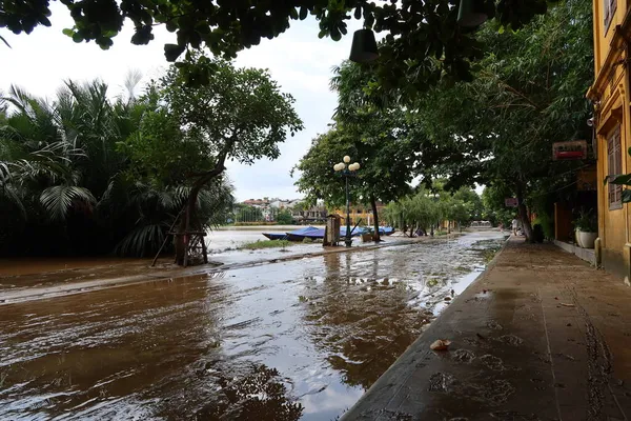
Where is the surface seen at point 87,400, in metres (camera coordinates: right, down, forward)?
(-1.74, 1.45, 3.25)

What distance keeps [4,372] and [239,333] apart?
2297 mm

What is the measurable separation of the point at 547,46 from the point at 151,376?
34.4 feet

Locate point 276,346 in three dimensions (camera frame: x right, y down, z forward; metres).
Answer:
(-0.43, 1.47, 4.58)

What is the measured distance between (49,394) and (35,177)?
501 inches

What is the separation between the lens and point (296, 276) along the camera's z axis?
412 inches

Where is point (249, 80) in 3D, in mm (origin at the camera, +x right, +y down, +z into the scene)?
(-1812, -3580, 11711)

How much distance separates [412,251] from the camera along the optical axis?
63.2 ft

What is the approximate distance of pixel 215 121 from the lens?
11727 millimetres

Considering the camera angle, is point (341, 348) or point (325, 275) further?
point (325, 275)

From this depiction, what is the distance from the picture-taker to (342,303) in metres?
6.98

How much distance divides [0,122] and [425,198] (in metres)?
31.7

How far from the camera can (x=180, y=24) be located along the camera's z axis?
11.0 feet

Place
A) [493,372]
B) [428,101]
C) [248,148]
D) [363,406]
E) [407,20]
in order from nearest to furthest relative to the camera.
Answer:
[363,406], [493,372], [407,20], [428,101], [248,148]

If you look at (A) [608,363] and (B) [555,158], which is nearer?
(A) [608,363]

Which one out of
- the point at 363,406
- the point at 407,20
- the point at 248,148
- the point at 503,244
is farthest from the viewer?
the point at 503,244

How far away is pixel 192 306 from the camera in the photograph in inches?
269

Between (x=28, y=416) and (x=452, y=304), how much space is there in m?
4.93

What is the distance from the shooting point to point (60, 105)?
15398 mm

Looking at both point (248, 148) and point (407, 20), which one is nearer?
point (407, 20)

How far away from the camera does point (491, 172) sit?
55.6 feet

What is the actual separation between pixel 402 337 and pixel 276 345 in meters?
1.49

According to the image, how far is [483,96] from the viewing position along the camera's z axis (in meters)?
10.4
